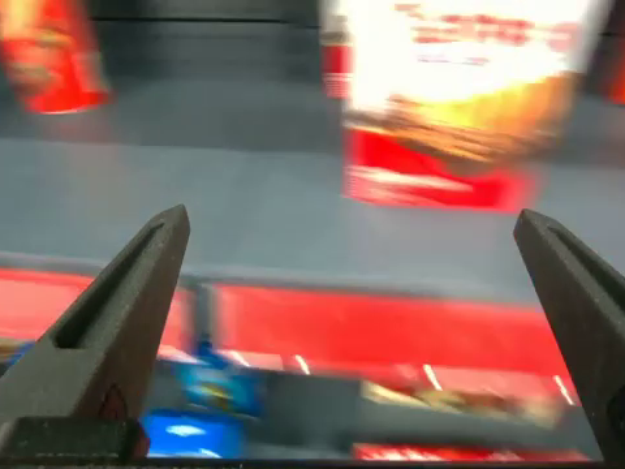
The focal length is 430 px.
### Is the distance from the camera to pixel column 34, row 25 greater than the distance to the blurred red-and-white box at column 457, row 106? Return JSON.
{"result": true}

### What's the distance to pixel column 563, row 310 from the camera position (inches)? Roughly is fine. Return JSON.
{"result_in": 4}

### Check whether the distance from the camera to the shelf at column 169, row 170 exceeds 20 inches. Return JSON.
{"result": false}

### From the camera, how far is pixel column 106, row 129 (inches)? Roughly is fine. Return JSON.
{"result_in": 14}

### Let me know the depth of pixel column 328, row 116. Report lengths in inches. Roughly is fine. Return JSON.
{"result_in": 14}

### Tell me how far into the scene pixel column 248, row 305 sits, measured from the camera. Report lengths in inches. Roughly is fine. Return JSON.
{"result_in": 9}

